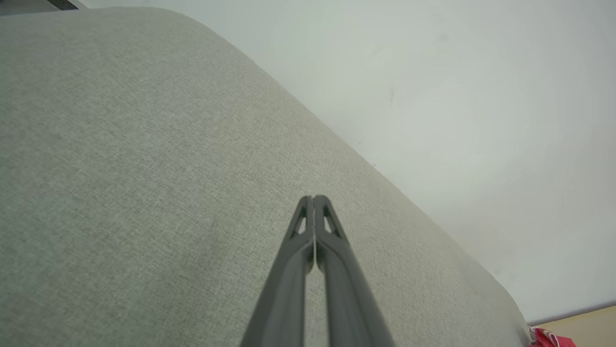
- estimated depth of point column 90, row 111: 15.8 centimeters
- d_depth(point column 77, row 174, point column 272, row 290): 7.0 centimeters
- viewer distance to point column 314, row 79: 61.9 centimeters
